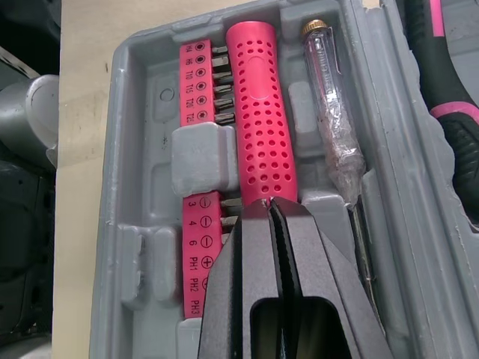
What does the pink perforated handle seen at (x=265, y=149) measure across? 2cm
